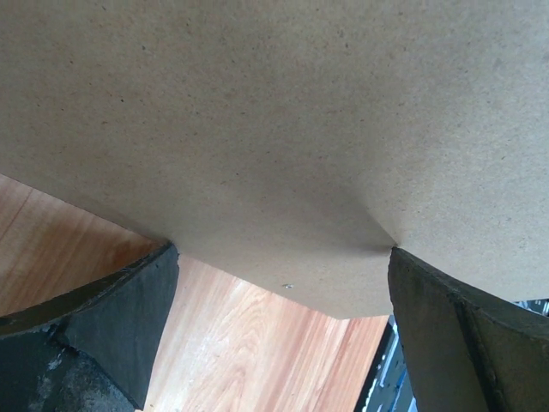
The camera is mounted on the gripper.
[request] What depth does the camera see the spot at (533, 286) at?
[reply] 6.7 in.
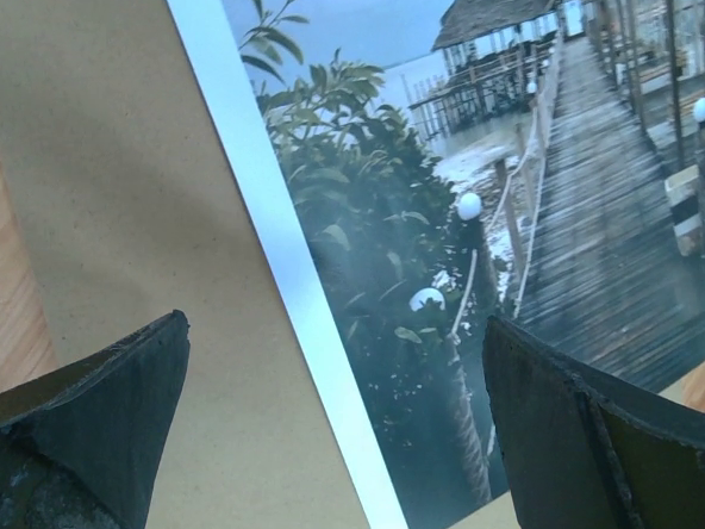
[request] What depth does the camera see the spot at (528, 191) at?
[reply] 9.1 in.
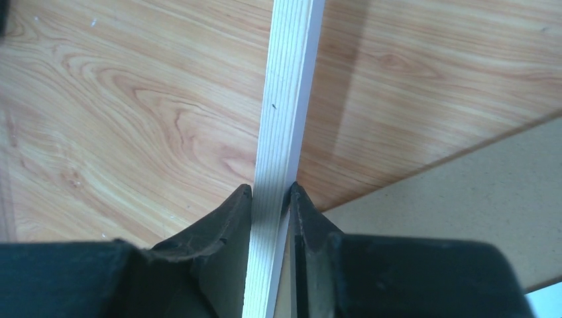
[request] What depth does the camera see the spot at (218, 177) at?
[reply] 7.4 in.
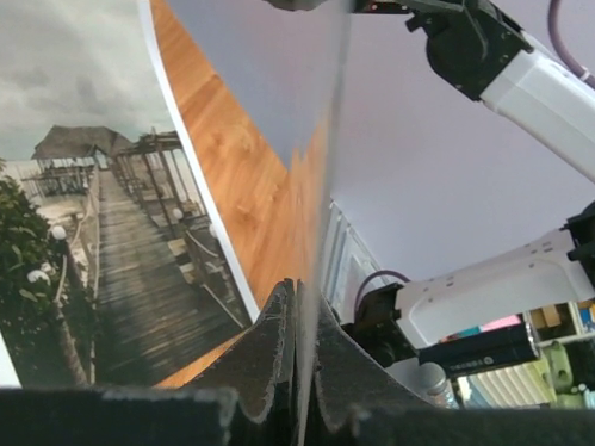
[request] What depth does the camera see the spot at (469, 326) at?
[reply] 22.2 in.
